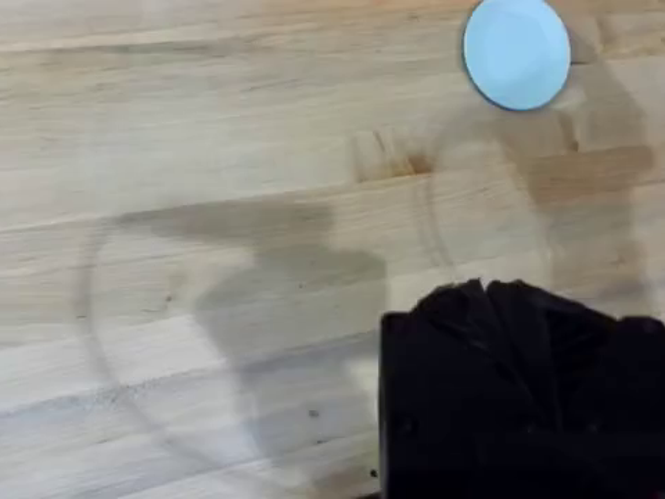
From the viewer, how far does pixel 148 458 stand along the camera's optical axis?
0.43 m

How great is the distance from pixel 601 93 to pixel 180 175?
0.43 m

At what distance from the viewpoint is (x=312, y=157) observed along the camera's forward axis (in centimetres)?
45.7

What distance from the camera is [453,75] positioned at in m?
0.48

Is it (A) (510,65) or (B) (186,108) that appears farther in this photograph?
(A) (510,65)

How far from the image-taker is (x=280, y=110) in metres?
0.45

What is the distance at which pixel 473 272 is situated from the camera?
0.48 meters

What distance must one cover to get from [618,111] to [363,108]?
27.7cm

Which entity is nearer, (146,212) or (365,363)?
(146,212)

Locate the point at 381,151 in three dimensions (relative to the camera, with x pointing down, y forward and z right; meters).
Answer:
(-0.091, 0.468, 0.046)

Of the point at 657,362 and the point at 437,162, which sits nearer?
the point at 657,362

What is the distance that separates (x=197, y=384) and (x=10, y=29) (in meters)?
0.32

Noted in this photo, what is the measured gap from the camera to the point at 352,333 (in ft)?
1.52

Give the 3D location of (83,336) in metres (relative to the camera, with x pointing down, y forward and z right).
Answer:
(0.070, 0.425, -0.201)

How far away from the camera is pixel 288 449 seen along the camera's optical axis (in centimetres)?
45.4

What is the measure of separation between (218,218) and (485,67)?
0.29 metres

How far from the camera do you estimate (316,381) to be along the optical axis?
1.503ft

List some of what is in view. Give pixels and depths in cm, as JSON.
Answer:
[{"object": "light blue plate", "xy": [517, 51], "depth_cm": 48.6}]
